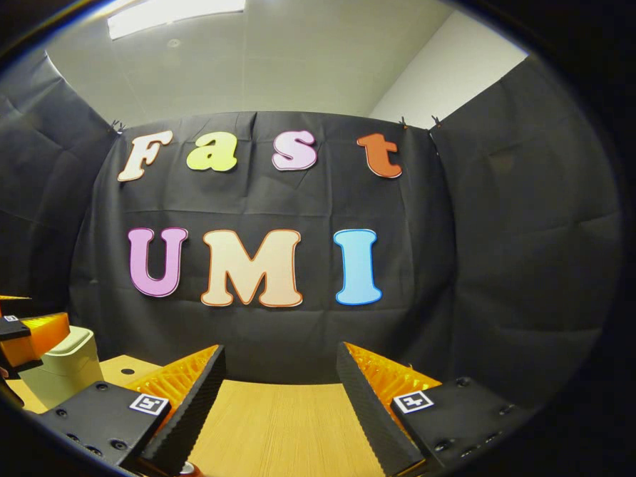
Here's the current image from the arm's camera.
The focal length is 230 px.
Q1. Point x=102, y=180 — depth?
a: 0.77 m b: 0.55 m
A1. a: 0.77 m

Q2. Estimate how far from the lens point x=251, y=233 is.
a: 0.48 m b: 0.80 m
A2. b: 0.80 m

Q3. Can you tell how far point x=90, y=320 is from the camera?
a: 1.06 m b: 1.89 m c: 0.60 m
A3. c: 0.60 m

Q4. How long would a straight line from point x=102, y=180 to point x=78, y=260 be?
a: 0.26 m b: 0.48 m
A4. b: 0.48 m

Q5. Is point x=391, y=195 more remote from the camera than point x=210, y=240?
a: No b: Yes
A5. b: Yes

Q6. What depth does the camera see point x=306, y=349 at?
a: 0.18 m b: 0.09 m c: 0.72 m d: 0.36 m
A6. c: 0.72 m

